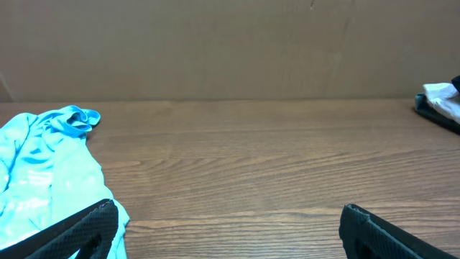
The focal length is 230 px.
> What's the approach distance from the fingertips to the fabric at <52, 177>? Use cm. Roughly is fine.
20
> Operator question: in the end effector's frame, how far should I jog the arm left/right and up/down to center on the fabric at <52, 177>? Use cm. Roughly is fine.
left by 26, then down by 14
